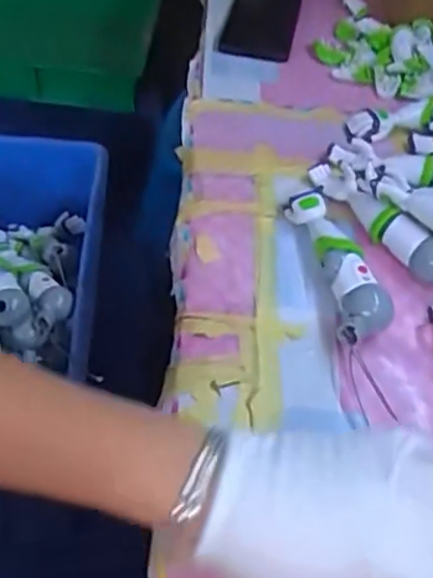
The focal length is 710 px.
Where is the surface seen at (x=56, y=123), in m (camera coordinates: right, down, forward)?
(-0.284, -0.296, 1.284)

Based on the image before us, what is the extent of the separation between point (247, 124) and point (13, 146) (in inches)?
12.59

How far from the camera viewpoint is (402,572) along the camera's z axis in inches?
12.72

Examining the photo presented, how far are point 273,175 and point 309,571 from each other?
0.366m

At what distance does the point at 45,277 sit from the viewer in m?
0.741

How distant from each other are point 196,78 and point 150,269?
31.8cm

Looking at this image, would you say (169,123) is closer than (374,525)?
No

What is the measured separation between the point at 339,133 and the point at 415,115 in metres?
0.074

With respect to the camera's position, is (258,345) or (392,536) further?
(258,345)

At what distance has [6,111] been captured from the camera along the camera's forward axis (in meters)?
1.285

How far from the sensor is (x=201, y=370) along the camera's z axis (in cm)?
48.1

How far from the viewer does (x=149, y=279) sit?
3.210 ft

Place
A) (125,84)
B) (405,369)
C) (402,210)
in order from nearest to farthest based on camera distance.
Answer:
(405,369)
(402,210)
(125,84)

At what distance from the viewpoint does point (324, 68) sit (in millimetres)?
744

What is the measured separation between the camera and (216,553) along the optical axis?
32.2 cm

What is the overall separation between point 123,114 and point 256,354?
34.94 inches

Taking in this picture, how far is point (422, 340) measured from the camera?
1.679 ft

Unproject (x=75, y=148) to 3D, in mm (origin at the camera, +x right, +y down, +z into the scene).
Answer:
(-168, -168, 859)

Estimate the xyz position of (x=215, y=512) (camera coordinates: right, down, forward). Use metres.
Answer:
(0.000, 0.098, 0.321)

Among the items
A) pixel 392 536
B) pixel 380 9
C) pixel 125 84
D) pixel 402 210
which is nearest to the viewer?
pixel 392 536

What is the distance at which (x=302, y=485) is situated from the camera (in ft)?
1.101

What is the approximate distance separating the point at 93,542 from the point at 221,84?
1.665ft

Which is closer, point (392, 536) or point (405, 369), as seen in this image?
point (392, 536)
